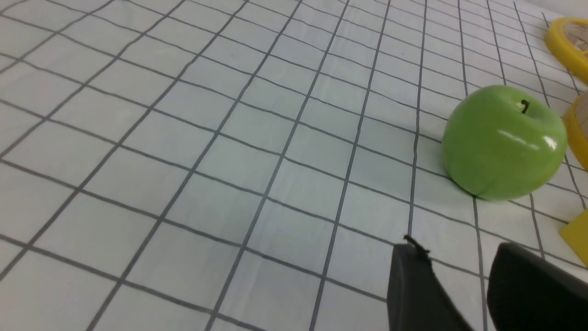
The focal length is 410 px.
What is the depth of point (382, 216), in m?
0.276
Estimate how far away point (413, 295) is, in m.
0.090
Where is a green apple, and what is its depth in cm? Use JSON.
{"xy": [505, 137], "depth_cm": 27.2}
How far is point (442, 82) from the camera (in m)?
0.418
